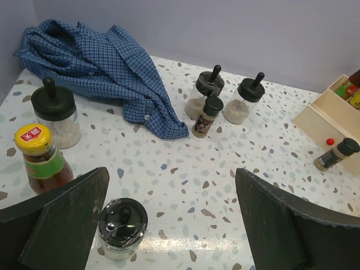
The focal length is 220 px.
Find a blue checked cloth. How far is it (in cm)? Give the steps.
Pixel: (107, 67)
Endpoints: (30, 27), (168, 96)
Apparent size = √((168 − 30)² + (96 − 27)²) = 154 px
Actual size ≈ 33.2 cm
Distance = focal length × actual size ÷ apparent size = 220 × 33.2 ÷ 154 = 47.4 cm
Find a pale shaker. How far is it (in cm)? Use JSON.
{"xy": [336, 153], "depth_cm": 52.9}
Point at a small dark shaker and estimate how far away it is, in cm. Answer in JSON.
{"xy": [207, 115], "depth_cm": 47.3}
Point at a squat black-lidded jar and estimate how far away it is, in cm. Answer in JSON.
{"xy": [122, 228], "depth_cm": 26.6}
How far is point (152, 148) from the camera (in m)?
0.48
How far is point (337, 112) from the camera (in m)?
0.71
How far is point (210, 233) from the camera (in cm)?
40.6
